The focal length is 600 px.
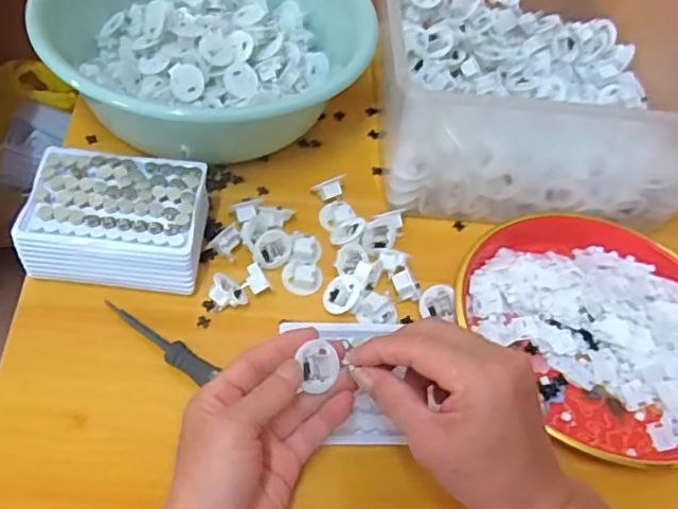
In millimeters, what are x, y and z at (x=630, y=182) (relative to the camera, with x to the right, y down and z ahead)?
(238, -56, 544)

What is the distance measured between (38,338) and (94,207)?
4.09 inches

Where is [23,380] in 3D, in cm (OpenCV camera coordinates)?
(-21.6, 8.6, 38.5)

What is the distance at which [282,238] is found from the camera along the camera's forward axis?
48.7 cm

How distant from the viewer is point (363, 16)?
0.56m

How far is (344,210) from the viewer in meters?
0.52

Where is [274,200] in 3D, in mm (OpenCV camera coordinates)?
(-58, -46, 532)

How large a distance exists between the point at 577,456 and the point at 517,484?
12.2cm

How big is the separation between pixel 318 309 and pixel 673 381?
0.27 meters

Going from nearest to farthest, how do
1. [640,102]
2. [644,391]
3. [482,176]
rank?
[644,391]
[482,176]
[640,102]

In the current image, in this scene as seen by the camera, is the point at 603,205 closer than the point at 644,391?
No

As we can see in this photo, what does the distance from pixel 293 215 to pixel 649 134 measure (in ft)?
0.97

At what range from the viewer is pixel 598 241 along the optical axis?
553 millimetres

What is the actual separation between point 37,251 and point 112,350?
89 millimetres

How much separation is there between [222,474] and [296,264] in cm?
21.4

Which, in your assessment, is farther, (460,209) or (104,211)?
(460,209)

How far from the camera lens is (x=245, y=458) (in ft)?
1.01

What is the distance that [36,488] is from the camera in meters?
0.35

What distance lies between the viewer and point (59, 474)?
35.7 cm

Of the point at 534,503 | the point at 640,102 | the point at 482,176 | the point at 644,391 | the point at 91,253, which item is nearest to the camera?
the point at 534,503

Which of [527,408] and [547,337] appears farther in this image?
[547,337]

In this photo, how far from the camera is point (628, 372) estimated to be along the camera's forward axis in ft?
1.55

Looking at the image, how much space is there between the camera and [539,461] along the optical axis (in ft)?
1.06
